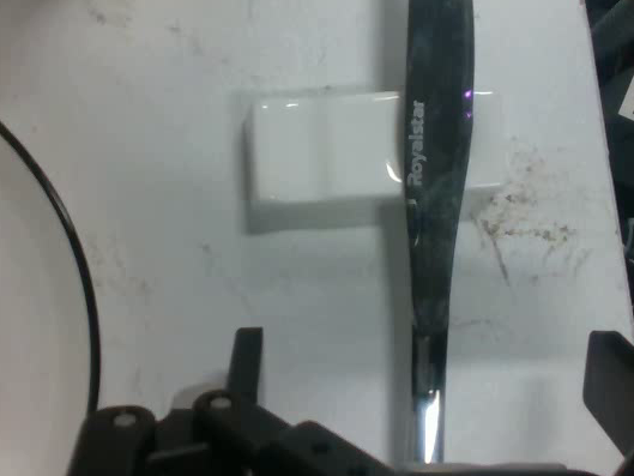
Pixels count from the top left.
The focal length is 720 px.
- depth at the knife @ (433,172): 0.201 metres
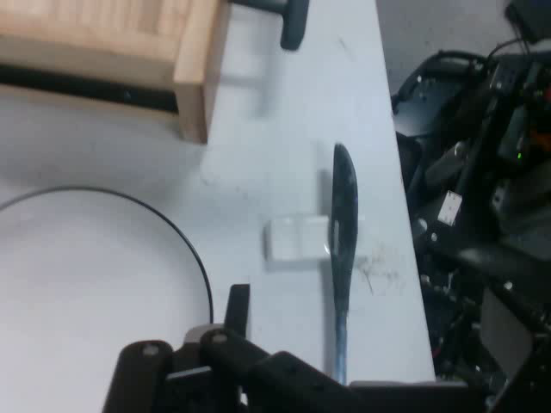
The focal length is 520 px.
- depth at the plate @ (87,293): 0.356 metres
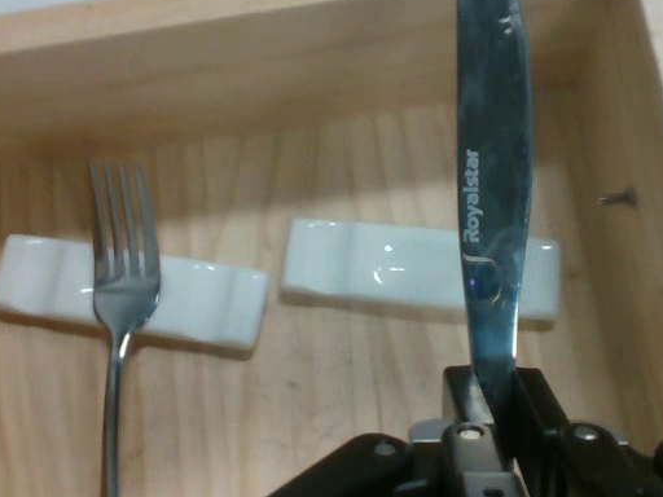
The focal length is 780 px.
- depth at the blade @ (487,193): 0.171 metres
